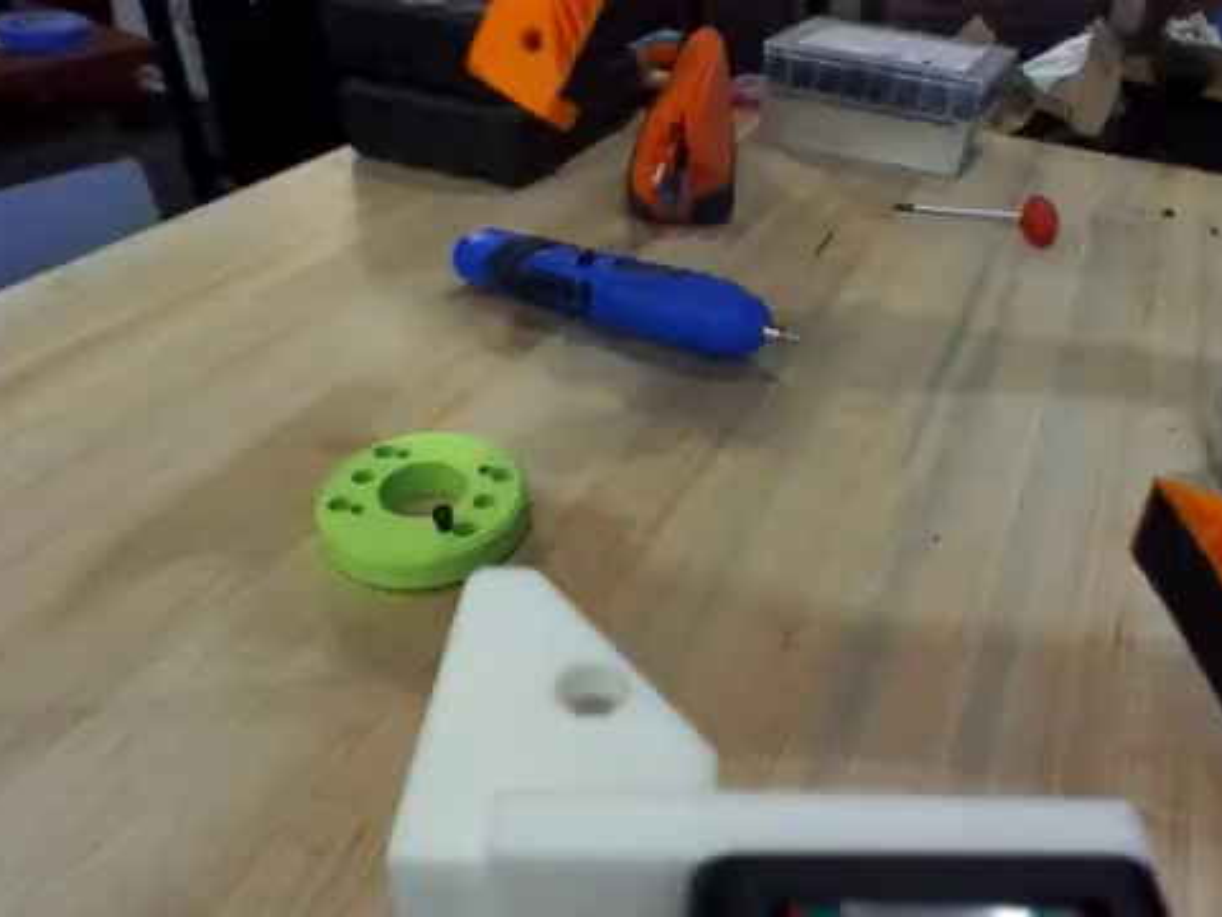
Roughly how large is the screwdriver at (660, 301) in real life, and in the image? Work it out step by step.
True size ≈ 21.8 cm
Edges: (456, 246), (795, 338)
Apparent size = √((795 - 456)² + (338 - 246)²) = 351 px
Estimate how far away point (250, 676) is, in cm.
34.6
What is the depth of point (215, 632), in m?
0.361
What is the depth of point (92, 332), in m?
0.531
